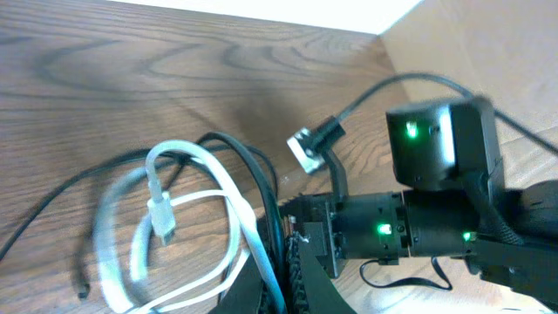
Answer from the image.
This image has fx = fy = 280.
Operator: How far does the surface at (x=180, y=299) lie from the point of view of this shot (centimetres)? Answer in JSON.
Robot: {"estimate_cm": 30.6}
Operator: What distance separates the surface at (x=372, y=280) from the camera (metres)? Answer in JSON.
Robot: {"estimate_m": 0.482}
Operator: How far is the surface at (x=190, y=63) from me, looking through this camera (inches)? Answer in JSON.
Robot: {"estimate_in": 16.3}
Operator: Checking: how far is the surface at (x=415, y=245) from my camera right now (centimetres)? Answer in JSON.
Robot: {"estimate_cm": 21.1}
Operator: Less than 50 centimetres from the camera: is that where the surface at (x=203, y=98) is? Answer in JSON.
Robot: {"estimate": true}
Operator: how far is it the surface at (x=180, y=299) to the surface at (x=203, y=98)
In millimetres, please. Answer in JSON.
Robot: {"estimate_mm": 260}
